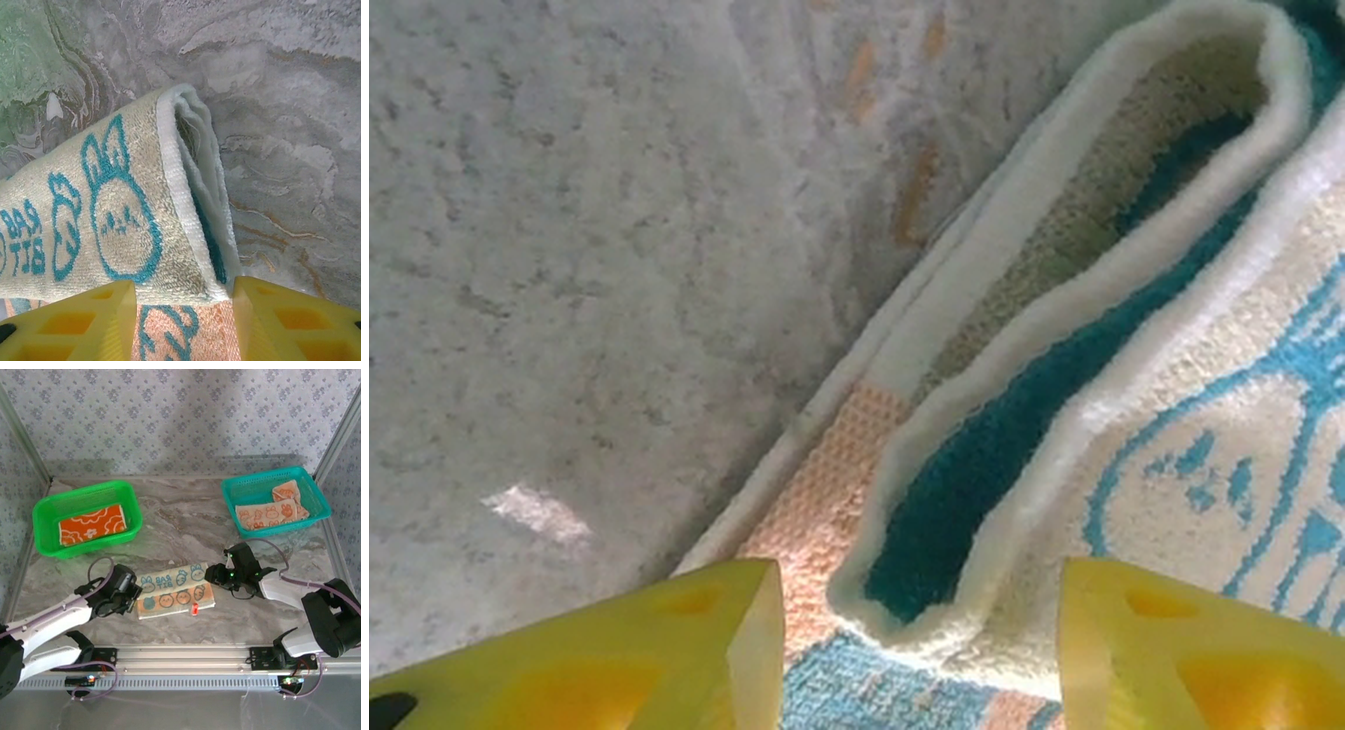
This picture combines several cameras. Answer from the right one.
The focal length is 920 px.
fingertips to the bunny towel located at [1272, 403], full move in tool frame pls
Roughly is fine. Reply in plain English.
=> 46 mm right, 4 mm up and 32 mm forward to reach the bunny towel located at [1272, 403].
